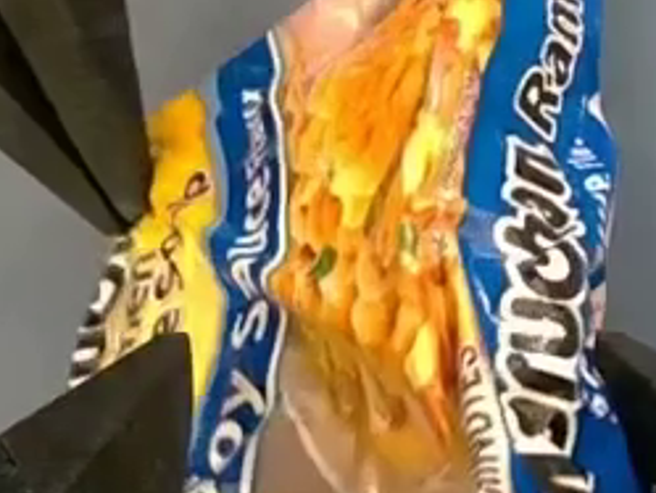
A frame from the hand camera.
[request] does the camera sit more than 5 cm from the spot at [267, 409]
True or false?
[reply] True
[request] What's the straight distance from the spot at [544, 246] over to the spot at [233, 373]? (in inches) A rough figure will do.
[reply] Roughly 2 in in a straight line.
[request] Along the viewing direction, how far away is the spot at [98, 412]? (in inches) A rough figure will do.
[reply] 3 in, roughly.
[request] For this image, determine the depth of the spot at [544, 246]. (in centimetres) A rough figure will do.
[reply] Roughly 10 cm from the viewpoint.
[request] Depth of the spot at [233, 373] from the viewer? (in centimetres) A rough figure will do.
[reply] Roughly 12 cm.
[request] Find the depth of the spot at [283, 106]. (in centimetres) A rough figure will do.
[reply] 14 cm.
